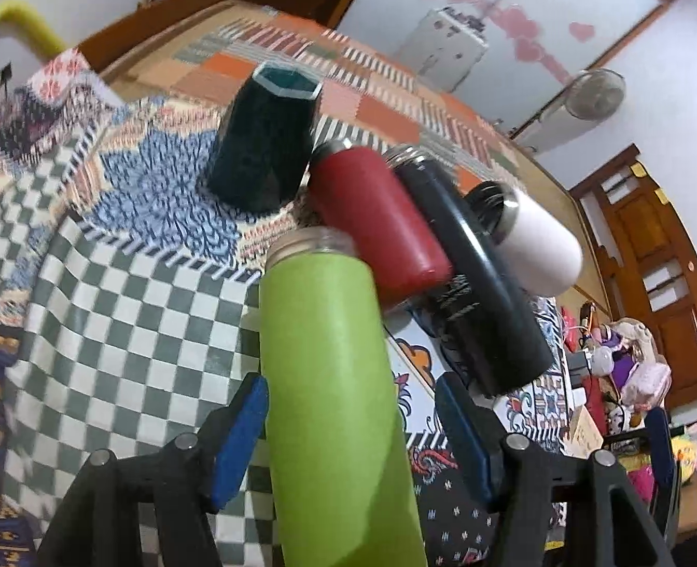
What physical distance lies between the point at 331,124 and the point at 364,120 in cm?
11.2

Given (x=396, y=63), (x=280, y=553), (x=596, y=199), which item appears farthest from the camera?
(x=596, y=199)

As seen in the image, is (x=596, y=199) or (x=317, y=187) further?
(x=596, y=199)

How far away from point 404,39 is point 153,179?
198.6 cm

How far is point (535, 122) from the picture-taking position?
1522mm

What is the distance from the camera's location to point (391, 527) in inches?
3.47

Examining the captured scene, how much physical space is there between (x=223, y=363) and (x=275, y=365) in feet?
0.168

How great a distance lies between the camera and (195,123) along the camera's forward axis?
0.739 ft

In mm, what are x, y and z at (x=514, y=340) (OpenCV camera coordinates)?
(109, 37, 186)

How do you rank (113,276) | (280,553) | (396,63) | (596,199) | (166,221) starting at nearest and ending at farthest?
(280,553) → (113,276) → (166,221) → (396,63) → (596,199)

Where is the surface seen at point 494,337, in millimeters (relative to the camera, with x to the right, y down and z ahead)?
(96, 35, 192)

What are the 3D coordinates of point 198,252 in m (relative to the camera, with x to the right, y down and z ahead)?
(-0.091, -0.019, 0.179)

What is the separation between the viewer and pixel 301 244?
0.143 m

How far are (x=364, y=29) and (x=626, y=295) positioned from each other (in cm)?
199.0

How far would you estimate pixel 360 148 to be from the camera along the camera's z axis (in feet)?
0.658

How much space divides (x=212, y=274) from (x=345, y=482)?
0.136 meters

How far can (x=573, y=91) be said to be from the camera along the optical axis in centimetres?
110.9

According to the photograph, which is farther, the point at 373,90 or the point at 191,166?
the point at 373,90

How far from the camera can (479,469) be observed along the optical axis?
69 millimetres

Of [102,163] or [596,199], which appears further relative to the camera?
[596,199]

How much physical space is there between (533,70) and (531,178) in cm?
111.0

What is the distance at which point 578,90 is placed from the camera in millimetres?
1088

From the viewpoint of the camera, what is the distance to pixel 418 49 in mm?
1282
